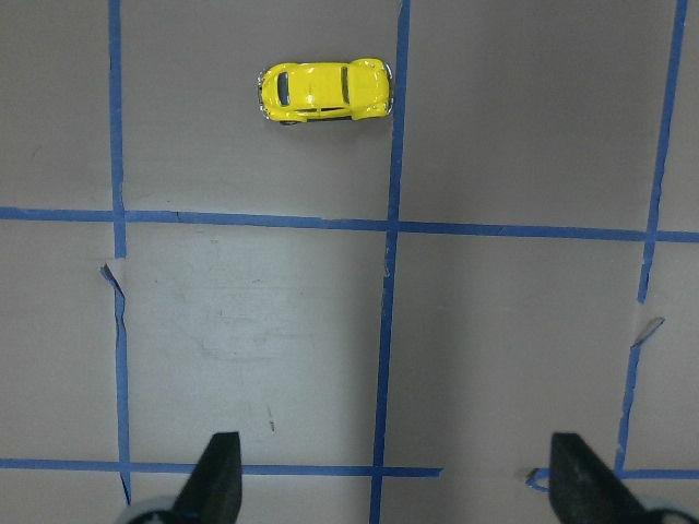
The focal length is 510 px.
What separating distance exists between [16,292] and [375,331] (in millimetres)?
324

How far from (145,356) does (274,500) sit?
0.617ft

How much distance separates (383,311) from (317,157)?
0.500ft

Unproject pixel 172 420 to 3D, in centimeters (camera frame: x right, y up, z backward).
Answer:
(-17.2, -15.1, -47.6)

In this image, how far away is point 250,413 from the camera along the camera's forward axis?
47.9 centimetres

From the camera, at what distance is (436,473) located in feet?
1.632

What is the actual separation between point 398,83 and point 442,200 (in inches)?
4.30

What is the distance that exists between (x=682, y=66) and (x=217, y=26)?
0.406 m

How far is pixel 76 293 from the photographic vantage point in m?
0.453

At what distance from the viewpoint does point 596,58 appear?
0.441 metres

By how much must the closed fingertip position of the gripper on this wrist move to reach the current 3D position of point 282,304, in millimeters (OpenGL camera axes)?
(-78, 19, -303)

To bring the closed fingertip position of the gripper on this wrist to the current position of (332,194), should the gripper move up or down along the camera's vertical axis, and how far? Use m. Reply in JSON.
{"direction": "up", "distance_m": 0.118}

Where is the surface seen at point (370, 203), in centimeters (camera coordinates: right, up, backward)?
(1.5, 5.2, -45.3)

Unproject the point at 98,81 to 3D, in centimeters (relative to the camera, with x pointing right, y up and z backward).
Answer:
(-21.5, 15.2, -42.5)

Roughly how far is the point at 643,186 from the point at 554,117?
0.106m

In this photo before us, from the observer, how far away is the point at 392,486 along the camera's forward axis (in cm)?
49.7

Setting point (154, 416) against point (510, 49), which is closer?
point (510, 49)

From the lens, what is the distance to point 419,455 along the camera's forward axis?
0.493 metres

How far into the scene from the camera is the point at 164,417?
1.559 ft

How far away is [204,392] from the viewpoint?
0.473 metres

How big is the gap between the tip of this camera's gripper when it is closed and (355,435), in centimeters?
34.5

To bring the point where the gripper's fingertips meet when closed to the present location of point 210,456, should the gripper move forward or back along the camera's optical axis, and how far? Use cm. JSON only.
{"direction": "back", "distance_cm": 3.0}

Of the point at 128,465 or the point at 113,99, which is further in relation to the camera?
the point at 128,465

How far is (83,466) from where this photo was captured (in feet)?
1.572

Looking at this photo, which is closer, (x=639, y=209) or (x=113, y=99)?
(x=113, y=99)
